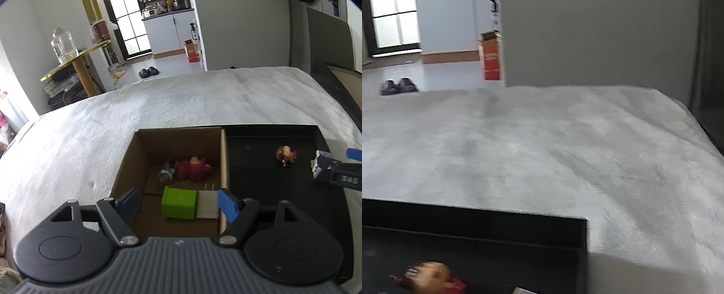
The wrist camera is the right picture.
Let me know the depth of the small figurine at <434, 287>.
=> approx. 22.3 centimetres
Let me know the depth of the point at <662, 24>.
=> approx. 154.4 centimetres
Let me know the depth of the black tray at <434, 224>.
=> approx. 30.2 centimetres
